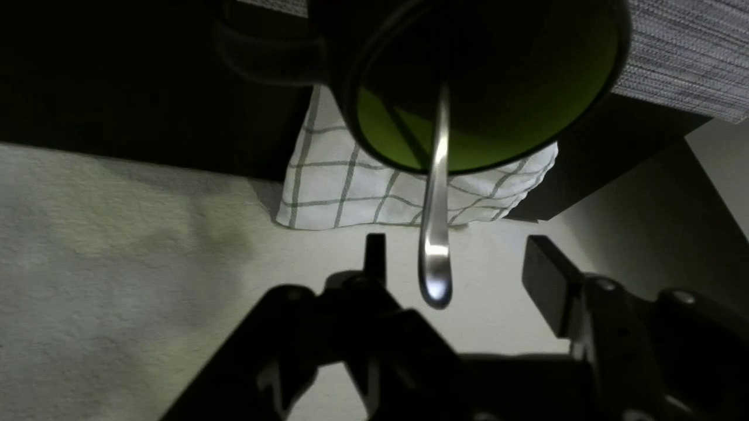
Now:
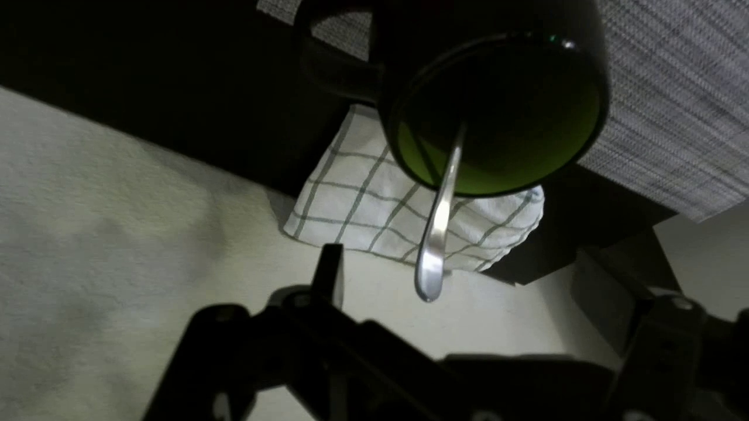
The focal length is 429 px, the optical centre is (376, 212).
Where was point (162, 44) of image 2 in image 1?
[78, 49]
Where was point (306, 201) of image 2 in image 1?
[293, 187]
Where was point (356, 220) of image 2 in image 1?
[353, 195]
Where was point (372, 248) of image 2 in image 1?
[377, 219]
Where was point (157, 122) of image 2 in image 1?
[108, 135]
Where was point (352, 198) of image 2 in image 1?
[343, 174]
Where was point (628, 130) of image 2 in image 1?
[647, 38]
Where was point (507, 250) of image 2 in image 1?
[523, 195]
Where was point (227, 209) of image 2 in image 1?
[211, 212]
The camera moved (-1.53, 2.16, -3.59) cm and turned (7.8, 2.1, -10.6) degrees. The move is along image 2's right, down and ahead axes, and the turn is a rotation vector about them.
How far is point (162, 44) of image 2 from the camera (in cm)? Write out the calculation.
Match in image 1: (78, 49)
Lens distortion: small
Corrected for the turn = (78, 49) rotated by (-7.8, -2.1, 10.6) degrees = (99, 58)
Shift in x = 99 - 162 = -63 px
Pixels from centre = 99 - 376 = -277 px
Depth = (focal length × move right - pixels from centre × move ahead) / shift = (429 × (-1.53) - (-277) × (-3.59)) / (-63) = (-656.37 - 994.43) / (-63) = -1650.8 / (-63) = 26.2 cm
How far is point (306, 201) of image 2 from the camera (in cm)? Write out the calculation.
Match in image 1: (293, 187)
Lens distortion: small
Corrected for the turn = (293, 187) rotated by (-7.8, -2.1, 10.6) degrees = (277, 229)
Shift in x = 277 - 306 = -29 px
Pixels from centre = 277 - 376 = -99 px
Depth = (focal length × move right - pixels from centre × move ahead) / shift = (429 × (-1.53) - (-99) × (-3.59)) / (-29) = (-656.37 - 355.41) / (-29) = -1011.78 / (-29) = 34.9 cm
